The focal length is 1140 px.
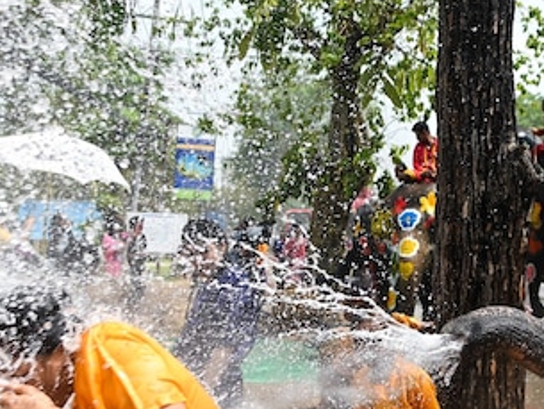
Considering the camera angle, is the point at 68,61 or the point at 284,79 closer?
the point at 68,61

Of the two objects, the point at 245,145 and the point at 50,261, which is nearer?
the point at 50,261

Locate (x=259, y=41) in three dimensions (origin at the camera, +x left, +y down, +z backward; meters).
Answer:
(0.07, -1.12, -8.03)

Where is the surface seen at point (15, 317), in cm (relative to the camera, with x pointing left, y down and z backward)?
(67, 30, -319)

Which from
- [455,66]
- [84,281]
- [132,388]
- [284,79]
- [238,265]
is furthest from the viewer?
[284,79]

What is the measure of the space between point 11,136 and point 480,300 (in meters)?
2.60

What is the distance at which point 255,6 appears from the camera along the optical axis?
8.17 m

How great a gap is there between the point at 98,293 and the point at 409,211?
310 cm

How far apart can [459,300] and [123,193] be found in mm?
4463

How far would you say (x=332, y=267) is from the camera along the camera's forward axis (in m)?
8.10

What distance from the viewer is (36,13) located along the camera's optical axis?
21.7 feet

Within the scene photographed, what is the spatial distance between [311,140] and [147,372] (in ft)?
21.7

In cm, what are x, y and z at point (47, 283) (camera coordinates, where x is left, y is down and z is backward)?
(76, 27, -411)

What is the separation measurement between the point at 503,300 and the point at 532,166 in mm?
612

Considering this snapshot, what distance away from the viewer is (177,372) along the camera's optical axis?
2.93 meters

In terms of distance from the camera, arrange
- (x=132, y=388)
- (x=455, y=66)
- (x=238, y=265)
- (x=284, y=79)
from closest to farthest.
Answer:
(x=132, y=388), (x=455, y=66), (x=238, y=265), (x=284, y=79)

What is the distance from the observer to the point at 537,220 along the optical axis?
12304mm

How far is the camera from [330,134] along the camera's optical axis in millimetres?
8956

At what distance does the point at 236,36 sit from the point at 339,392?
4000 mm

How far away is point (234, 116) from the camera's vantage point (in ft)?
29.9

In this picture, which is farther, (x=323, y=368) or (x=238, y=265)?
(x=238, y=265)

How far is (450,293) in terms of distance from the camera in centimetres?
499

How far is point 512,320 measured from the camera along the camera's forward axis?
308 centimetres
